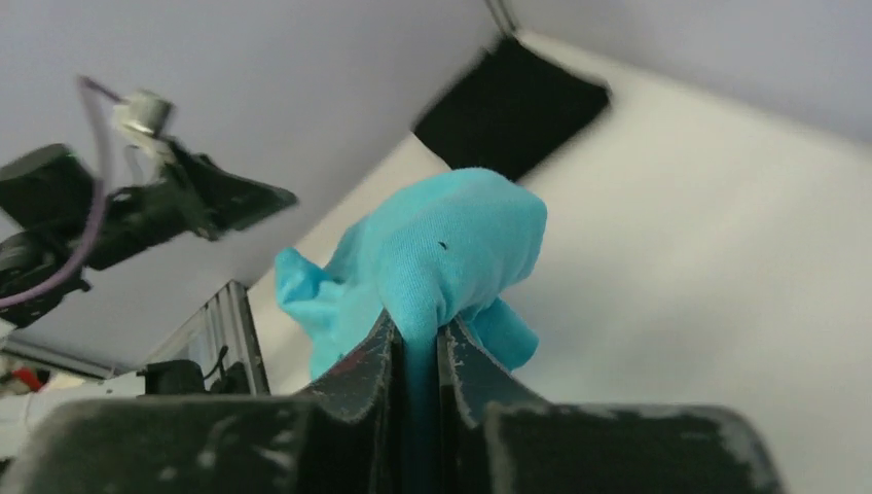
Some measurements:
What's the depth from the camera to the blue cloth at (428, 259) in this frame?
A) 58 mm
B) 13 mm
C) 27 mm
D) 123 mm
D
